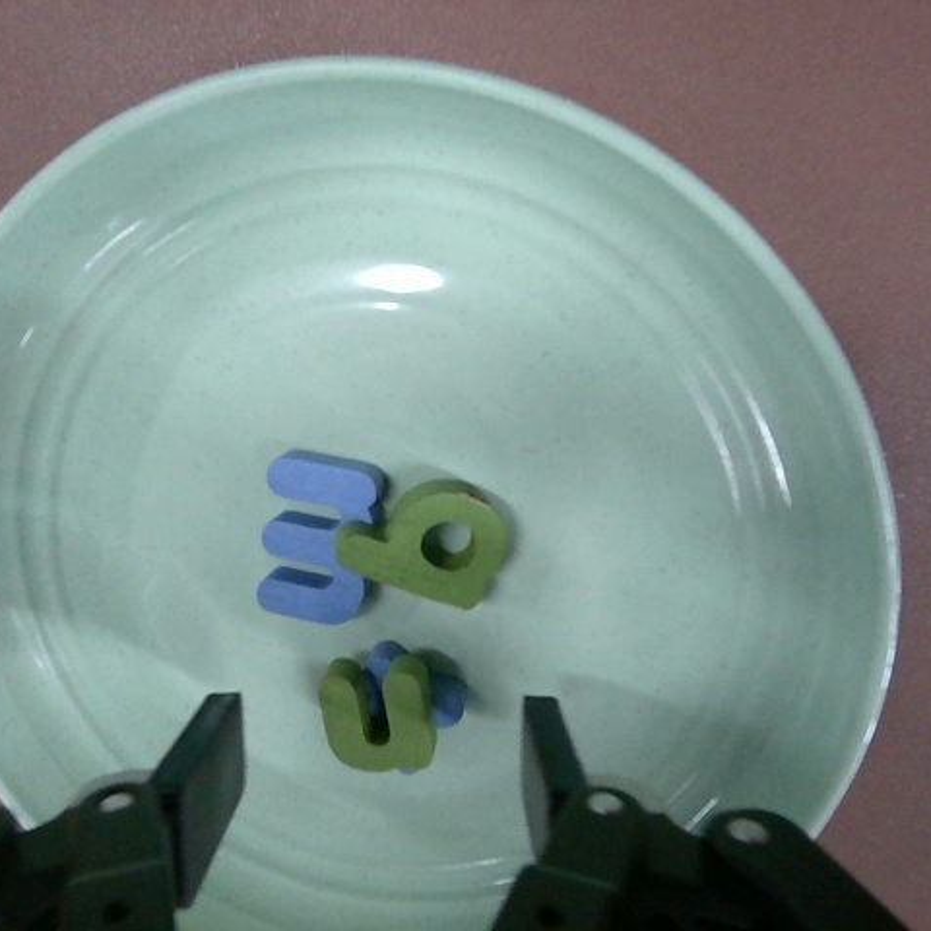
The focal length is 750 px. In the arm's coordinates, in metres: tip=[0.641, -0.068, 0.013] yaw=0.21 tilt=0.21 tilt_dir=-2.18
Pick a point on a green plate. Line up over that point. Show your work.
Green plate: pixel (770, 348)
Going straight down, the gripper lands at: (380, 757)
Error right in the image ~ 0.073 m
Error up in the image ~ 0.088 m
Image right, in the arm's axes = (cos(yaw), sin(yaw)) = (cos(0.21), sin(0.21)) = (0.978, 0.208)
Image up, in the arm's axes = (-sin(yaw), cos(yaw)) = (-0.208, 0.978)
Move = error right * image right + error up * image up = 0.073 * (0.978, 0.208) + 0.088 * (-0.208, 0.978) = (0.053, 0.101) m
Target = tip + move = (0.641, -0.068) + (0.053, 0.101) = (0.694, 0.033) m
Length of the move = sqrt(0.053**2 + 0.101**2) = 0.114 m
Already lined up (within 0.02 m)? 0.114 >= 0.02, so no
